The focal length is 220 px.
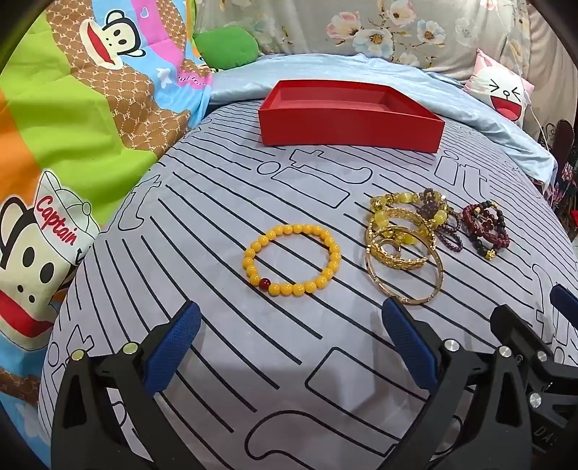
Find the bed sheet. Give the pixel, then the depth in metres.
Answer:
(325,362), 0.106 metres

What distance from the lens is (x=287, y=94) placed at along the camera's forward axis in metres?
0.40

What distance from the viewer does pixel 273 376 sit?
102mm

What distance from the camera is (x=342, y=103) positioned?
0.39 m

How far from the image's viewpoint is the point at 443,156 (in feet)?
0.80

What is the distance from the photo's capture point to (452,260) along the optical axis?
0.464ft

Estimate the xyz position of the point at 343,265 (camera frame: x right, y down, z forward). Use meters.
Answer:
(0.037, 0.021, 0.148)

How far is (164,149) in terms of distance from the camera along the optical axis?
30.9cm

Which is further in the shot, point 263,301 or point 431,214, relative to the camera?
point 431,214

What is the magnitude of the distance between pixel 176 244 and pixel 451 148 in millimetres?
395

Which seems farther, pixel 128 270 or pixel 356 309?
pixel 128 270

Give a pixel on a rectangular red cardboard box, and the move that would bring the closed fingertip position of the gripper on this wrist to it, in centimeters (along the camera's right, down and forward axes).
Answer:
[350, 111], offset (7.1, -17.6, 9.0)

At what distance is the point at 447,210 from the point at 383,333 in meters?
0.12

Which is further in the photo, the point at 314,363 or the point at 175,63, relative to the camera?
the point at 175,63

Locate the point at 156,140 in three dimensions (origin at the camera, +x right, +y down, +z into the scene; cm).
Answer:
(-22.2, -15.9, 30.1)

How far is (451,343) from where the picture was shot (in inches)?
2.35

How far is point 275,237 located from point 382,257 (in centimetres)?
7.9

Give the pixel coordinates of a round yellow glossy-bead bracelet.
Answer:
(293, 260)

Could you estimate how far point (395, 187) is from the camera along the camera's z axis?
20.1 cm

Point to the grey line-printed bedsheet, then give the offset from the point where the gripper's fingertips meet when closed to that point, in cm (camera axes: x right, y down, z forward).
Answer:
[224,217], offset (-5.5, -5.0, 5.5)

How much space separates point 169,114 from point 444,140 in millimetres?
517
